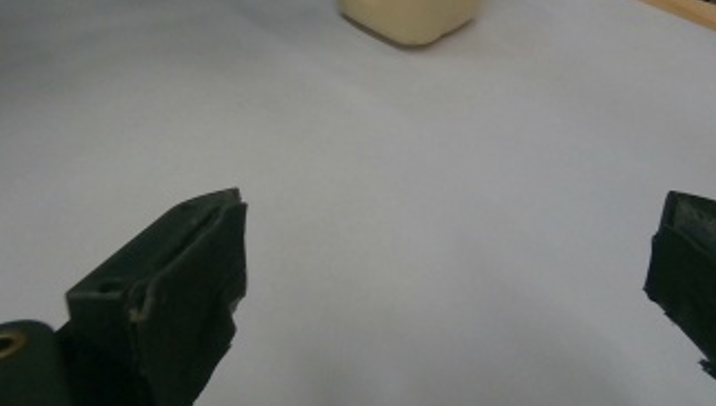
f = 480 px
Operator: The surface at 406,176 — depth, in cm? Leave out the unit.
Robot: 23.4
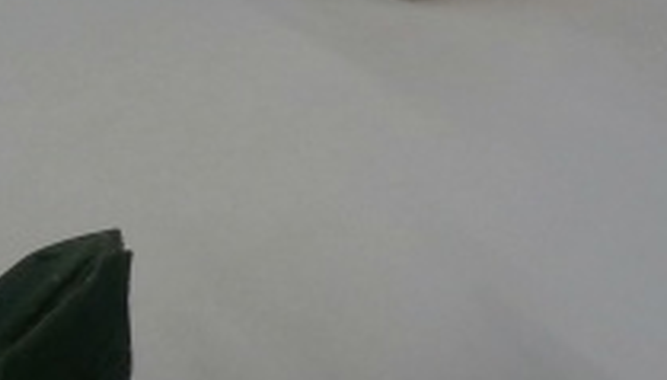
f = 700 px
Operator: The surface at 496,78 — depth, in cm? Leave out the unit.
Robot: 26.4
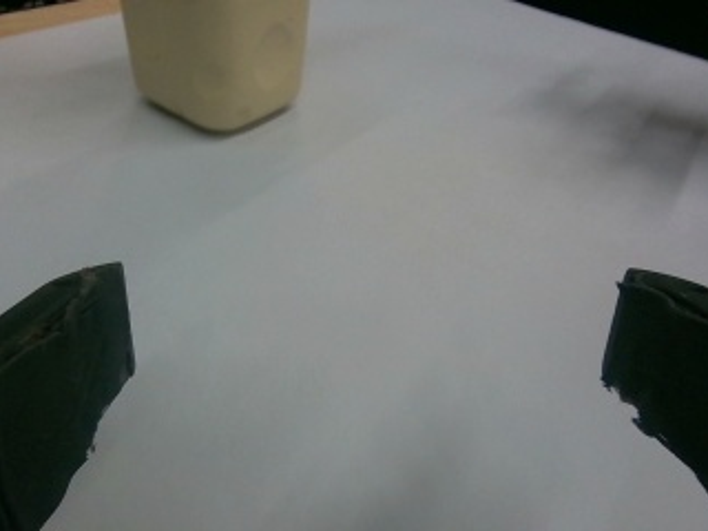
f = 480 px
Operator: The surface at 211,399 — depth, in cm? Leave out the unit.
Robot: 15.7
